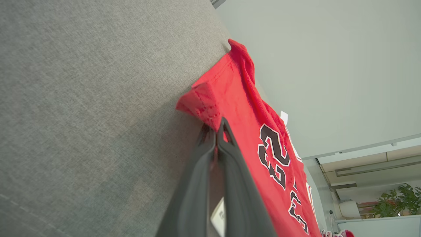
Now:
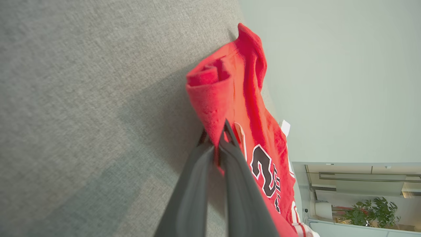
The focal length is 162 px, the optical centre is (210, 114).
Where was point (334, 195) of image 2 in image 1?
[356, 191]
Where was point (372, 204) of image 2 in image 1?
[397, 193]
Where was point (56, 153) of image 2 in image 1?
[135, 124]
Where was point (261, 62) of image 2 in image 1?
[249, 64]
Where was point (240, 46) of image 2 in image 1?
[233, 55]
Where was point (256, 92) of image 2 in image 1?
[252, 85]
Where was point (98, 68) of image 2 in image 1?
[149, 75]
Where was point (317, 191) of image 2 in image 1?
[337, 190]
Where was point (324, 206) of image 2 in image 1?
[349, 205]
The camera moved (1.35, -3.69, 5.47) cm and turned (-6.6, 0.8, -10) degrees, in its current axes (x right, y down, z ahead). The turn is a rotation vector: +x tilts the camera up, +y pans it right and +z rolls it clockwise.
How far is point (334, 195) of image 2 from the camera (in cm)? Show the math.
In image 1: (356, 191)
Lens distortion: too large to triangulate
Depth ≈ 346.7 cm
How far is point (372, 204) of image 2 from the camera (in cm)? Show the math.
In image 1: (397, 193)
Lens distortion: too large to triangulate
Depth ≈ 321.1 cm
